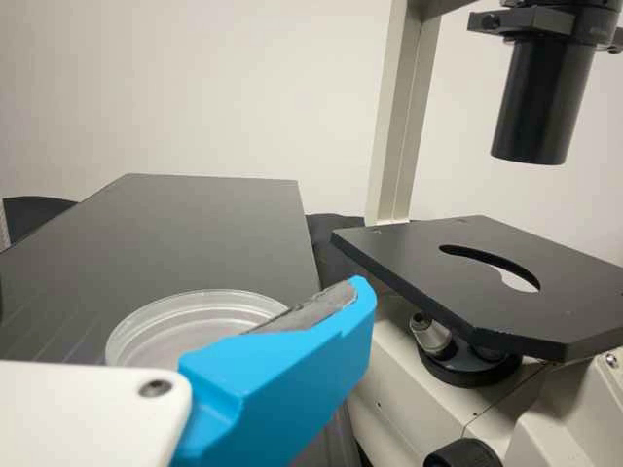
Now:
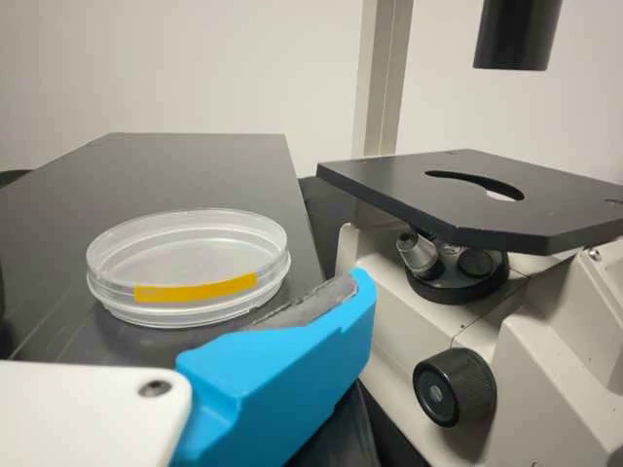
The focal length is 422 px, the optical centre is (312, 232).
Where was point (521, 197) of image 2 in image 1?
[537, 286]
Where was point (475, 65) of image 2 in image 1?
[492, 152]
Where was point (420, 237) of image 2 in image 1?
[434, 322]
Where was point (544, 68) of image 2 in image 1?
[563, 162]
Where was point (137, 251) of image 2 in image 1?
[152, 334]
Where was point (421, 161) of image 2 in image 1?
[433, 231]
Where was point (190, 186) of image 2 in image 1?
[204, 245]
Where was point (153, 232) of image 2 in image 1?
[169, 313]
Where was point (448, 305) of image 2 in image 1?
[459, 388]
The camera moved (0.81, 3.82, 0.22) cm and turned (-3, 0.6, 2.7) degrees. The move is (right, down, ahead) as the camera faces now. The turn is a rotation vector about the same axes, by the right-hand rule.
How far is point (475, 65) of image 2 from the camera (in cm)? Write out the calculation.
Same point in image 1: (492, 152)
Lens distortion: small
Without the rotation = (492, 152) rotated by (3, -0.6, -2.7) degrees = (484, 121)
Shift in y = 121 − 65 = 56 px
Pixels from centre = 121 − 232 = -111 px
Depth = (focal length × move down − pixels from centre × move ahead) / shift = (422 × 3.82 − (-111) × 0.22) / 56 = (1612.04 − (-24.42)) / 56 = 1636.46 / 56 = 29.2 cm
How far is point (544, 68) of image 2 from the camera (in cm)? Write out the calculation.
Same point in image 1: (563, 162)
Lens distortion: small
Without the rotation = (563, 162) rotated by (3, -0.6, -2.7) degrees = (556, 128)
Shift in y = 128 − 68 = 60 px
Pixels from centre = 128 − 232 = -104 px
Depth = (focal length × move down − pixels from centre × move ahead) / shift = (422 × 3.82 − (-104) × 0.22) / 60 = (1612.04 − (-22.88)) / 60 = 1634.92 / 60 = 27.2 cm
